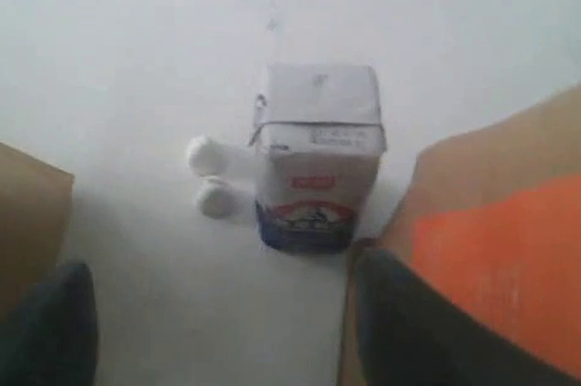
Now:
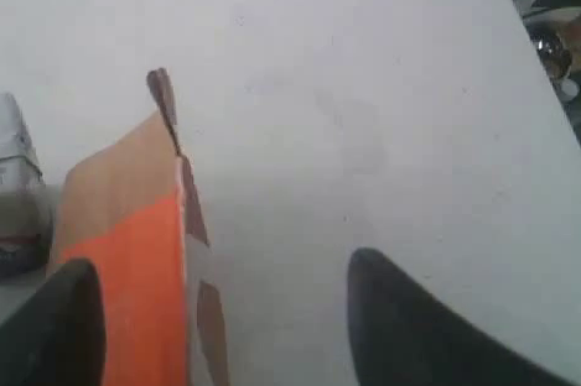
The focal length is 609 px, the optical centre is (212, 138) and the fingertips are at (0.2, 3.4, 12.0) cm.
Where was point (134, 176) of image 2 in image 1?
[523, 155]
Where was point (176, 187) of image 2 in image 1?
out of view
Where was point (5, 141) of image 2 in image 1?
[367, 110]
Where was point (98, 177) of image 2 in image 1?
[465, 156]
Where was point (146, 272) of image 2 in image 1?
[550, 244]
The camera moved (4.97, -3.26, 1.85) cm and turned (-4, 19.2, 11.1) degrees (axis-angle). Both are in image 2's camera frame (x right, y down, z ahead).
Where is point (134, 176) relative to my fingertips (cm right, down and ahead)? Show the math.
In image 1: (523, 155)
Lens distortion: small
With the camera's turn undone = (523, 155) rotated by (4, -19.2, -11.1) degrees = (291, 77)
Shift in x = 291 − 134 = 157 px
Pixels from centre = 291 − 212 = 79 px
Depth = (focal length × move right − pixels from centre × move ahead) ÷ shift = (609 × 4.97 − 79 × 1.85) ÷ 157 = (3026.73 − 146.15) ÷ 157 = 2880.58 ÷ 157 = 18.3 cm
Right of the camera = (x − centre x) × depth ÷ focal length = (134 − 212) × 18.3 ÷ 609 = -2.3 cm
Down from the camera = (y − centre y) × depth ÷ focal length = (176 − 138) × 18.3 ÷ 609 = 1.1 cm
From the fingertips = (right, down, depth) − fingertips = (-2.3, 1.1, 18.3) − (0.2, 3.4, 12.0) = (-2.5, -2.3, 6.3) cm
Between the fingers? no
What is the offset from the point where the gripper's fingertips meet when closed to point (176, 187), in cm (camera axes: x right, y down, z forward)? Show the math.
In image 1: out of view, so can't triangulate
Estimated depth ≈ 15.5 cm
Right of the camera = (x − centre x) × depth ÷ focal length = (176 − 212) × 15.5 ÷ 609 = -0.9 cm
Down from the camera = (y − centre y) × depth ÷ focal length = (187 − 138) × 15.5 ÷ 609 = 1.2 cm
From the fingertips = (right, down, depth) − fingertips = (-0.9, 1.2, 15.5) − (0.2, 3.4, 12.0) = (-1.1, -2.2, 3.5) cm
Between the fingers? no
